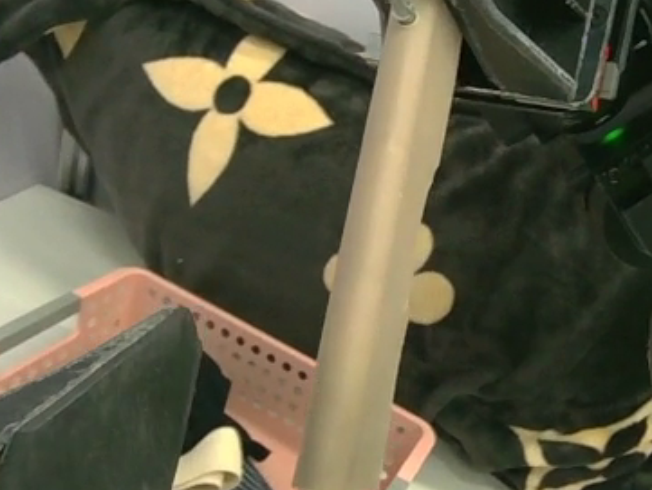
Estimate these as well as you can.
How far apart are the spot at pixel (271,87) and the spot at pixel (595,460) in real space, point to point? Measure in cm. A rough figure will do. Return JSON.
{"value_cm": 39}
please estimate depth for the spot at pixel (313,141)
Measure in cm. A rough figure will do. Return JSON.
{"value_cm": 61}
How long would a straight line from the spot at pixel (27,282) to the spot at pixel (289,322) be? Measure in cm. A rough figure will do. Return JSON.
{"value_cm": 27}
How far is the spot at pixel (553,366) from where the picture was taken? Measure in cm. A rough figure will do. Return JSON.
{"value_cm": 58}
